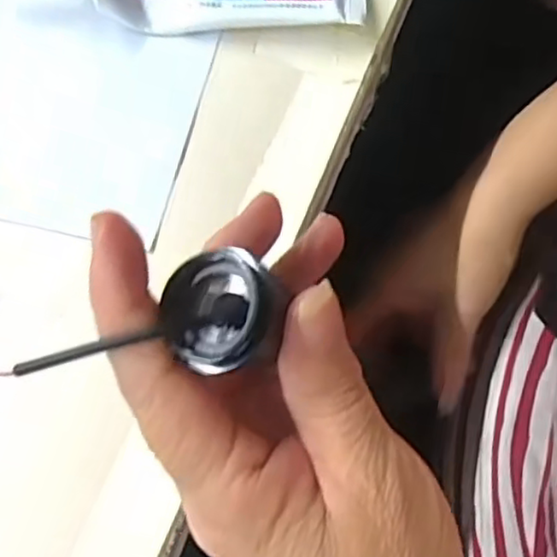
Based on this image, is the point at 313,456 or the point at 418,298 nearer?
the point at 313,456

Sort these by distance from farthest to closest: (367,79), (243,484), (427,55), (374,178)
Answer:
(374,178)
(427,55)
(367,79)
(243,484)

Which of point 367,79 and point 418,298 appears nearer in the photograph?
point 367,79

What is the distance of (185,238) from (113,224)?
97mm

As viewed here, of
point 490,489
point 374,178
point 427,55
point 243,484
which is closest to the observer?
point 243,484

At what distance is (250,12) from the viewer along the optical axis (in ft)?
0.85

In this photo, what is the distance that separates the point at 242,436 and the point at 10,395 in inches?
4.58

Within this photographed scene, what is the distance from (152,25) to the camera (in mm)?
268

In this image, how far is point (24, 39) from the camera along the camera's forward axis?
28.5cm

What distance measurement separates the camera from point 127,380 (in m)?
0.15

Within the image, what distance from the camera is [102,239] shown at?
0.15 metres

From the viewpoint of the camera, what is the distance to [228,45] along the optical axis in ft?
0.88

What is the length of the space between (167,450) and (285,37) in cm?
17.7

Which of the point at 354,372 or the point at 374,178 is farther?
the point at 374,178

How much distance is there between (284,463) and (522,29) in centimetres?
57.4

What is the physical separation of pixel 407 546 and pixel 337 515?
0.02 metres

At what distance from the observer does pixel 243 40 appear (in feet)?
0.88

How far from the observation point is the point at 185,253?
0.813 ft

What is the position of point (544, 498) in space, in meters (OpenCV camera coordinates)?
(0.116, 0.095, 0.287)

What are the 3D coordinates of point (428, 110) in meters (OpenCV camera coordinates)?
(0.157, -0.176, 0.664)

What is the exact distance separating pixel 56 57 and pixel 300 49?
106 millimetres

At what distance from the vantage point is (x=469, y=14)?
1.973ft

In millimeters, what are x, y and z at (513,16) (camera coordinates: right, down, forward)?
(227, -254, 598)
